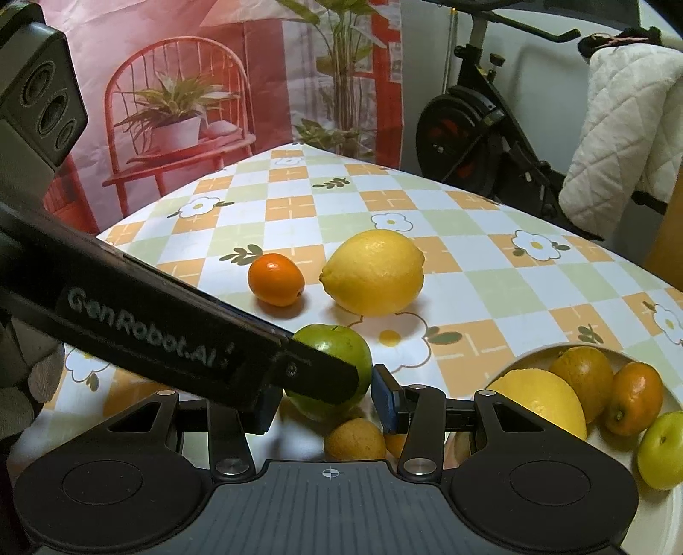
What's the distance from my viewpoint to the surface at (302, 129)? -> Close to 0.851 meters.
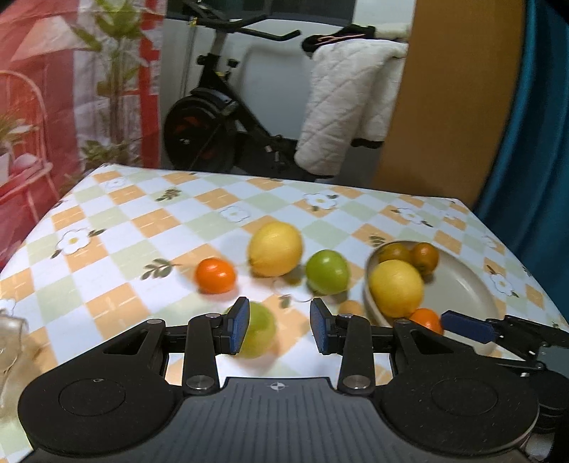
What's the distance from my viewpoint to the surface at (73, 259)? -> Close to 0.256 meters.
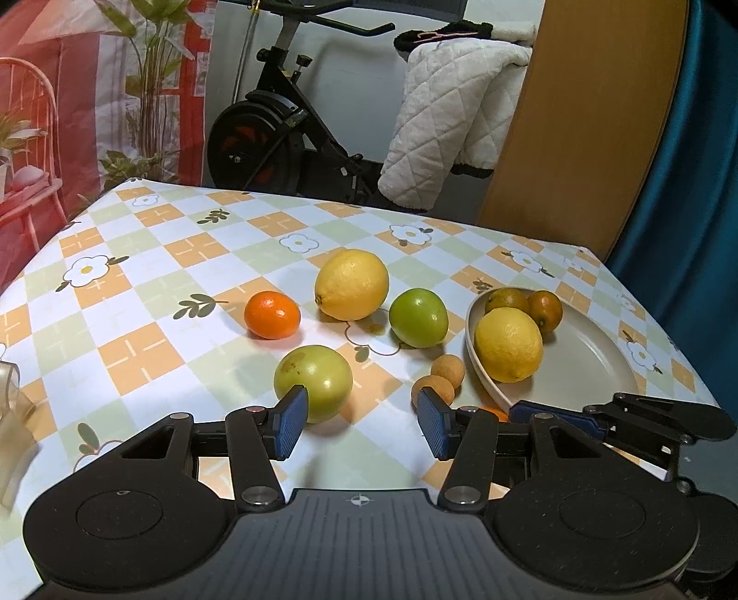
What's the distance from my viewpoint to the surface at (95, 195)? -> Close to 0.651 meters.
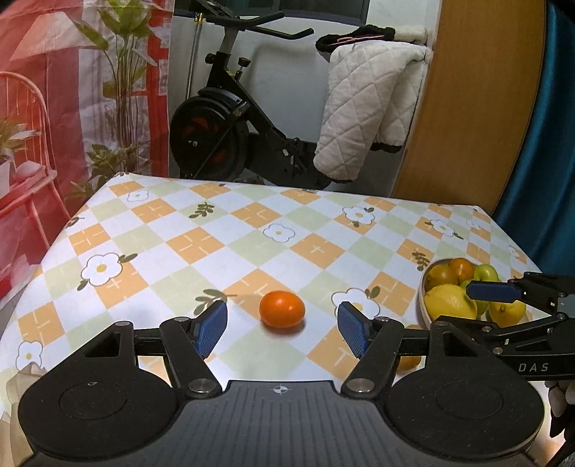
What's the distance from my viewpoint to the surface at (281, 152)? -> Close to 0.898 meters.
